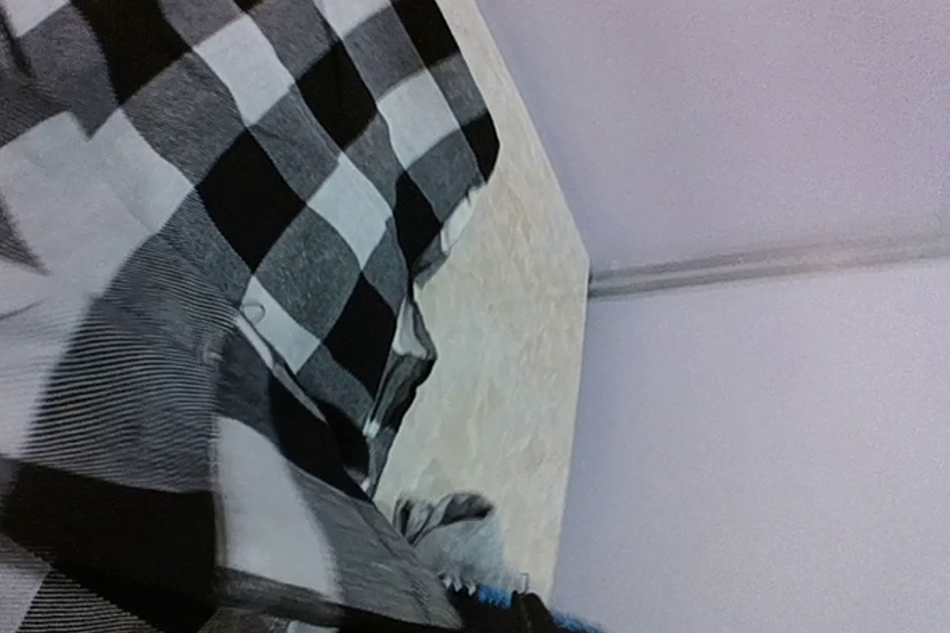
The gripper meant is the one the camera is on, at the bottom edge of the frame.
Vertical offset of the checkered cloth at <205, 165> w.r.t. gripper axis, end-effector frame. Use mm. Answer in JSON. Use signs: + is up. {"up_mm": 70}
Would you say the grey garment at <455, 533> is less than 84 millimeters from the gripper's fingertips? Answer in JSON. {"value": false}
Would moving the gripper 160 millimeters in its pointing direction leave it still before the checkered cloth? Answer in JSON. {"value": false}
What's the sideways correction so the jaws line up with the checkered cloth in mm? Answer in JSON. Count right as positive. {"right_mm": -81}
